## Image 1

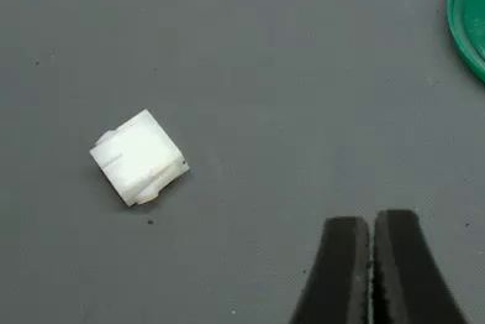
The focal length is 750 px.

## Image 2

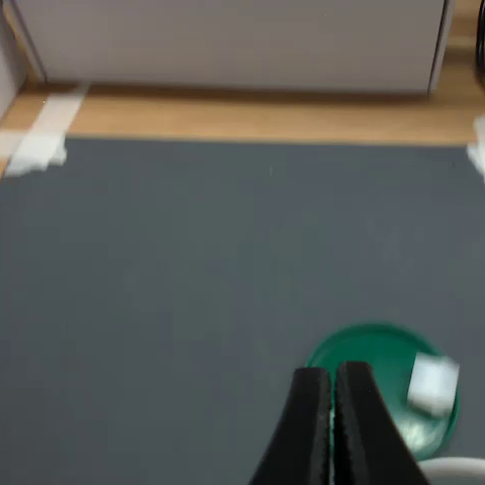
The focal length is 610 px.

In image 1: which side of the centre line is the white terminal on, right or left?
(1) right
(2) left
2
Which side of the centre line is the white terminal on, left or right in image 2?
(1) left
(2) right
2
